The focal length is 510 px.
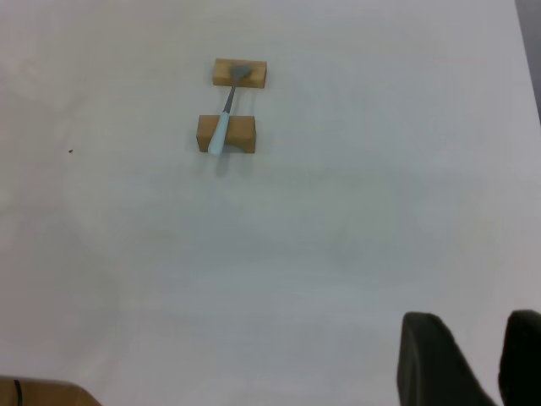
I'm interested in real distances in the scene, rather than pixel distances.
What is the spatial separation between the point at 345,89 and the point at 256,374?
1.112 ft

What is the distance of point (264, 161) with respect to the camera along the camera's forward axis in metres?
0.557

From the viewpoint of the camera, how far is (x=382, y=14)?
2.177 ft

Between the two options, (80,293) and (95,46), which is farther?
(95,46)

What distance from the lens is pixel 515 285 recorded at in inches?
19.15

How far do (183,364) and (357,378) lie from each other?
0.153 meters

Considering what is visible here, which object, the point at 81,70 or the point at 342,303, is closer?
the point at 342,303

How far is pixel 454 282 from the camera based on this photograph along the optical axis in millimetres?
488

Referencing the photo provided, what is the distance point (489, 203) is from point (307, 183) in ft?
0.612

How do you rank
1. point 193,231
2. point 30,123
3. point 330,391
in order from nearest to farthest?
point 330,391 < point 193,231 < point 30,123

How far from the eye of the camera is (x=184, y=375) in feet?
1.475

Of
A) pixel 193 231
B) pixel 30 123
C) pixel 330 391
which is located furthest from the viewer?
pixel 30 123

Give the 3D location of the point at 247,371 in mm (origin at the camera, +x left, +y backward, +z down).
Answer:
(16, -450, 143)

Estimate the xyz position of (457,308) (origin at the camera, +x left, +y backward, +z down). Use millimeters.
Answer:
(-176, -476, 93)

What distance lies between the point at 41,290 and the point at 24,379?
81 millimetres

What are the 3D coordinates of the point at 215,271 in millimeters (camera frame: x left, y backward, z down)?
(49, -496, 61)

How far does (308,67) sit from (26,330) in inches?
16.39

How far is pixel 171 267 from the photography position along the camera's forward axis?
498mm

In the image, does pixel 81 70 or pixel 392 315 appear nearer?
pixel 392 315

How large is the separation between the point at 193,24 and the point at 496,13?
15.18 inches

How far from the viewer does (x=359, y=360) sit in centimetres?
45.4

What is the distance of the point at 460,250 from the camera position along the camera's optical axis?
50.4 centimetres

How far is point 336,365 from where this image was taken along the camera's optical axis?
1.483 ft
